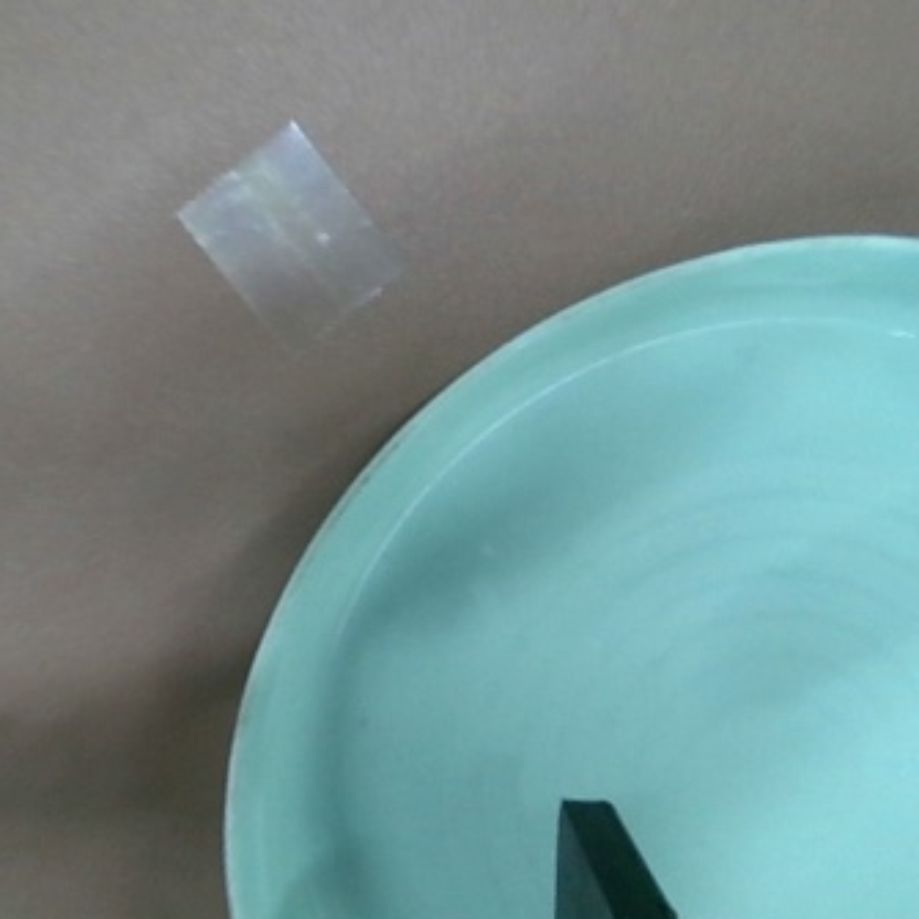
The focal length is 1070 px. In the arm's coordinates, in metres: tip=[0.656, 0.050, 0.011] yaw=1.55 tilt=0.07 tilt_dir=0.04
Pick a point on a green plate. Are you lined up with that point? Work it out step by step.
Green plate: pixel (783, 558)
Spot straight below the gripper: (247, 815)
Error right in the image ≈ 0.088 m
Error up in the image ≈ 0.036 m
Image right, in the arm's axes = (cos(yaw), sin(yaw)) = (cos(1.55), sin(1.55)) = (0.021, 1.000)
Image up, in the arm's axes = (-sin(yaw), cos(yaw)) = (-1.000, 0.021)
Move = error right × image right + error up × image up = 0.088 × (0.021, 1.000) + 0.036 × (-1.000, 0.021) = (-0.034, 0.089) m
Target = tip + move = (0.656, 0.050) + (-0.034, 0.089) = (0.622, 0.139) m
Distance to move = √((-0.034)² + 0.089²) = 0.095 m
Lined up (within 0.02 m)? 0.095 ≥ 0.02, so no
